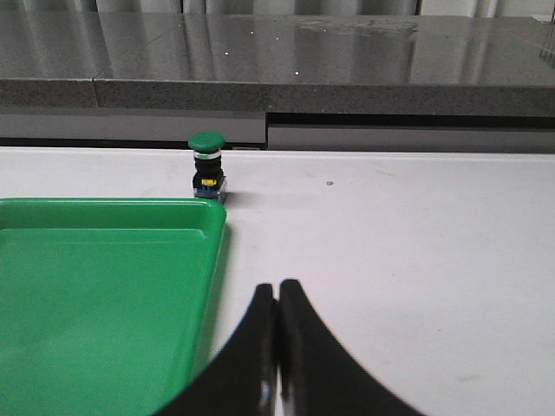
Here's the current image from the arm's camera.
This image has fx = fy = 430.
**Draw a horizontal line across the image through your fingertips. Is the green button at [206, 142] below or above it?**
above

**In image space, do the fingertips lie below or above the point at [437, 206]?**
below

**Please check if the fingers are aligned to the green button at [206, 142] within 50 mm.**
no

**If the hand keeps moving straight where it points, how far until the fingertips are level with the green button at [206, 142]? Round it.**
about 13 in

